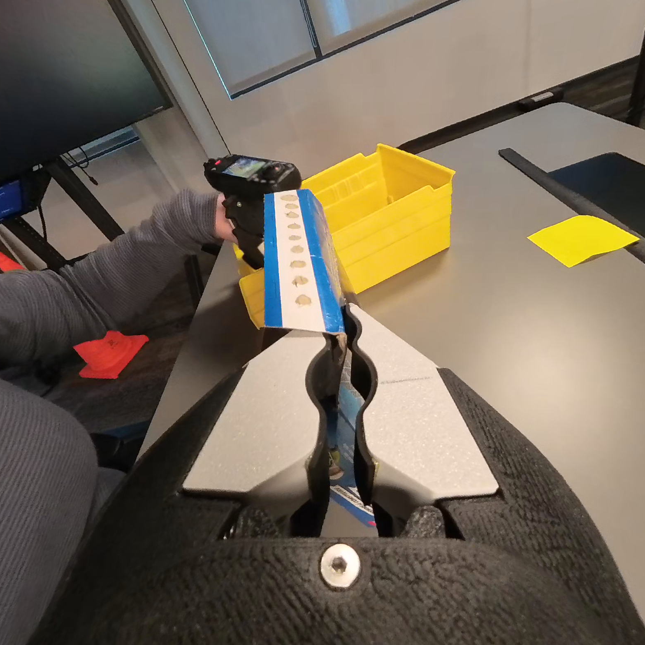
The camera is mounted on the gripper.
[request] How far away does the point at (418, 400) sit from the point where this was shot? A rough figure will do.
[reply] It's roughly 8 centimeters from the lens.
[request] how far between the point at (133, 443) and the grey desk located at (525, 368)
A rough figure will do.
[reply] Roughly 55 centimeters.
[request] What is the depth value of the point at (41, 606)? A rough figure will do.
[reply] That's 28 centimeters.
